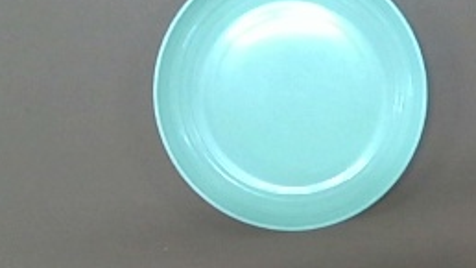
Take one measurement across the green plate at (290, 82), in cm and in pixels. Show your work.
True size ≈ 19.6 cm
Opposite edges: (154, 93), (425, 93)
Size in the image = 425 - 154 = 271 px
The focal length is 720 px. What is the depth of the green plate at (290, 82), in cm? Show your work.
Depth = focal length × true size / size in the image = 720 × 19.6 / 271 = 52.1 cm
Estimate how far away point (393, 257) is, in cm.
56.1
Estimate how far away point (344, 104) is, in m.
0.536
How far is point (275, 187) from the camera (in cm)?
54.5
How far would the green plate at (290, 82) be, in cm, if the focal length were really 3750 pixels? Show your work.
Depth = focal length × true size / size in the image = 3750 × 19.6 / 271 = 271.2 cm
